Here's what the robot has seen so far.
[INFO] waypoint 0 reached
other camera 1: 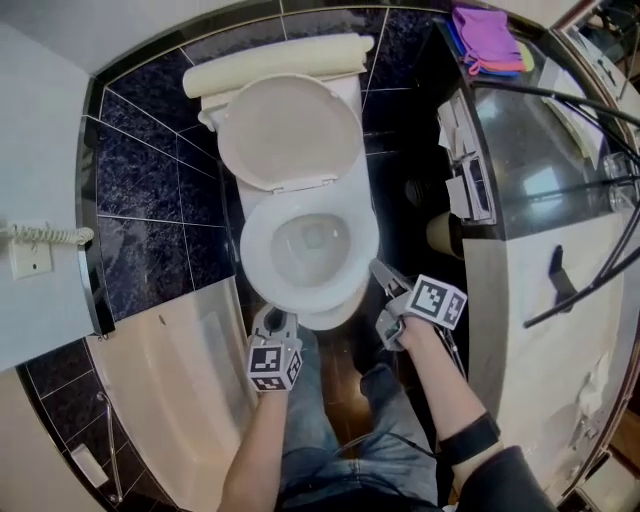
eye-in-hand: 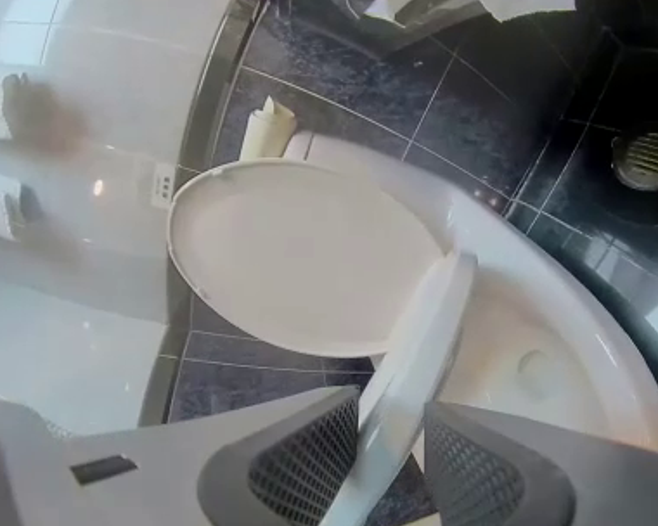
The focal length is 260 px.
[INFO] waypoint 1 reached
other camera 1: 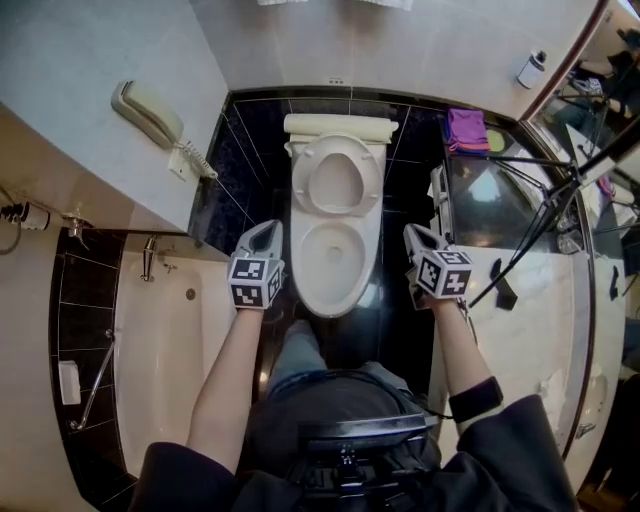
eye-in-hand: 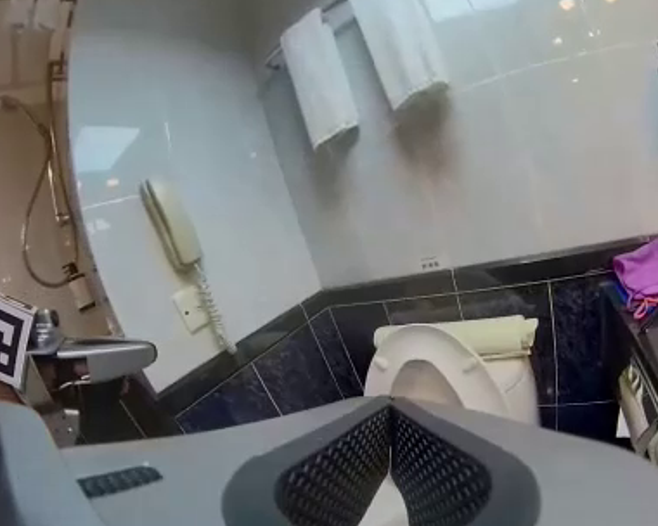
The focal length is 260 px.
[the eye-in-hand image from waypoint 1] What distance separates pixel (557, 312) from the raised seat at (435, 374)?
33.7 cm

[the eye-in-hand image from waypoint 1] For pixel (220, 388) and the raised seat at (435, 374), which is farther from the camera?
pixel (220, 388)

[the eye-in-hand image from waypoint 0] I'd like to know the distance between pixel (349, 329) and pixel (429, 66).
58.9 cm

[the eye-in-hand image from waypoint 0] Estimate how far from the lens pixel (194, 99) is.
46.9 cm

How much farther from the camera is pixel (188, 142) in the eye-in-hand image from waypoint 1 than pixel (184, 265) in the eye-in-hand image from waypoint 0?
19.0 cm

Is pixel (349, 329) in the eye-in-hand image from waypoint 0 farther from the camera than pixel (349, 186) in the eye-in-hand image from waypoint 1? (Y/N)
N

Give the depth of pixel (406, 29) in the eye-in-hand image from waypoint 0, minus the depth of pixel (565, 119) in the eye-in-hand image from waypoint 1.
-5.5 cm

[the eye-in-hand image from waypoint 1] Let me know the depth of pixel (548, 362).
50.2 cm

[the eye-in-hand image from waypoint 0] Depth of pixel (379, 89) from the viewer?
49.6 cm

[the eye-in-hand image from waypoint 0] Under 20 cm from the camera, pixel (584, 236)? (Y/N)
N

